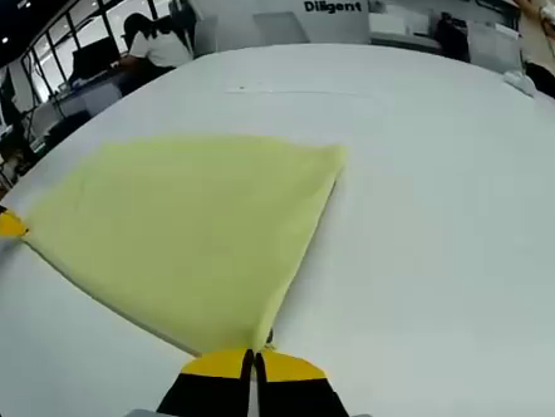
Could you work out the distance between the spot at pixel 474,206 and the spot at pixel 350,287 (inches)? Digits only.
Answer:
5.6
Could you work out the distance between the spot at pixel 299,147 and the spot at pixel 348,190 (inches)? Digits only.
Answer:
3.0
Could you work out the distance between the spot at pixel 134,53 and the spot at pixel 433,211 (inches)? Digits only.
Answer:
83.3
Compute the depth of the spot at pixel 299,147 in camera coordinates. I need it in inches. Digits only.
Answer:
10.4
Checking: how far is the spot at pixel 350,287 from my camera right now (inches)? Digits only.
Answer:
5.9
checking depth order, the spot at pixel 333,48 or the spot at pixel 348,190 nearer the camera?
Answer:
spot at pixel 348,190
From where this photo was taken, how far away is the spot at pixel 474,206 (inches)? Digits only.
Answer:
7.3
